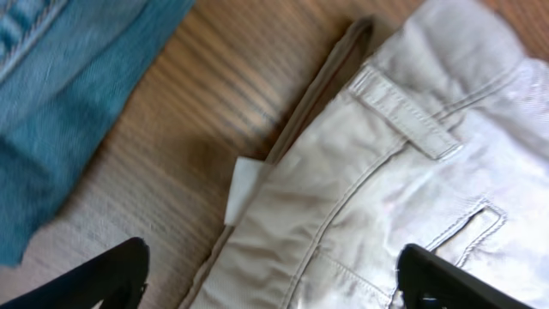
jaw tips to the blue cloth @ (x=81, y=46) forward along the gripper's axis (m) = 0.04
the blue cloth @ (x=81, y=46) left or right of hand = left
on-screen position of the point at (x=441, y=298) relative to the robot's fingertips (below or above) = below
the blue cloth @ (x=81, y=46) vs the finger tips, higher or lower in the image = higher
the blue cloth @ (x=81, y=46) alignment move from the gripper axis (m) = 0.07 to the left / 0.06 up
